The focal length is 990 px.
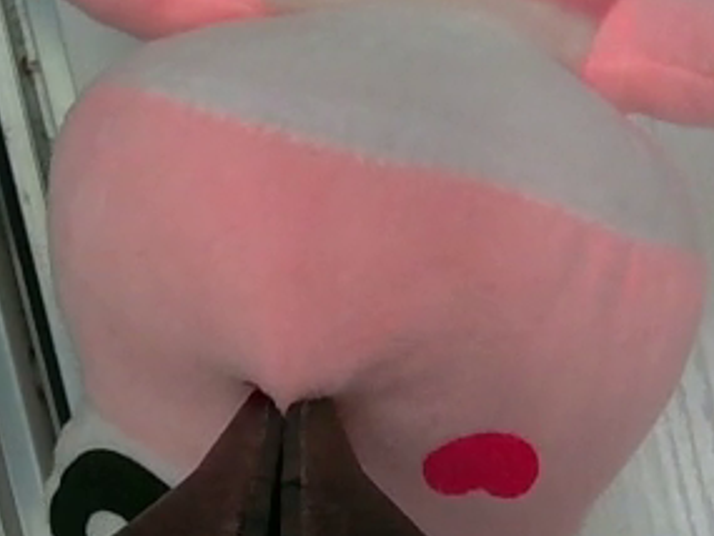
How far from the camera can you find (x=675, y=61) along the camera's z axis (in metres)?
0.160

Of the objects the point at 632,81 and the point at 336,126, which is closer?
the point at 336,126

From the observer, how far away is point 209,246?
0.451 feet

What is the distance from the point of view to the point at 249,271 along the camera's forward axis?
0.445 ft

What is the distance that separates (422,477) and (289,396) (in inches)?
1.05

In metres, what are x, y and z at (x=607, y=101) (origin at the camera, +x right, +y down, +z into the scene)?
(0.040, -0.027, 0.161)

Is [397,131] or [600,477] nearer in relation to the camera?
[397,131]

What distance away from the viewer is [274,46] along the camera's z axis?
14.8 centimetres

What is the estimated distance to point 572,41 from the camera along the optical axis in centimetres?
16.2

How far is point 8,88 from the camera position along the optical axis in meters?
0.321

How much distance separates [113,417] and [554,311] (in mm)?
73

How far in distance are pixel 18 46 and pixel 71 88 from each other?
0.024 m

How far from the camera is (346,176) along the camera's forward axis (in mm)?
136

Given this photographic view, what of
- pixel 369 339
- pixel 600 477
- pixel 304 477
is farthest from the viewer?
pixel 600 477

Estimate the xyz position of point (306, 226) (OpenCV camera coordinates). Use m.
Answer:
(-0.007, -0.006, 0.135)

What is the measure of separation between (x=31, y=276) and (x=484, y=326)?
0.732ft

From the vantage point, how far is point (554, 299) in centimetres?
14.2

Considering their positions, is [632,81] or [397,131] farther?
[632,81]

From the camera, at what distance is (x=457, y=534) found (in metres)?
0.156

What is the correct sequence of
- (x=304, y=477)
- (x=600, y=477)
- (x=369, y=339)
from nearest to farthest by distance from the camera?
(x=304, y=477), (x=369, y=339), (x=600, y=477)

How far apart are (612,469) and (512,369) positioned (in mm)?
31

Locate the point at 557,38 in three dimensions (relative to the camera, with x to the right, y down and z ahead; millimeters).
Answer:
(32, -37, 161)

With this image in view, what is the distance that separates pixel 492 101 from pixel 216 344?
0.175ft
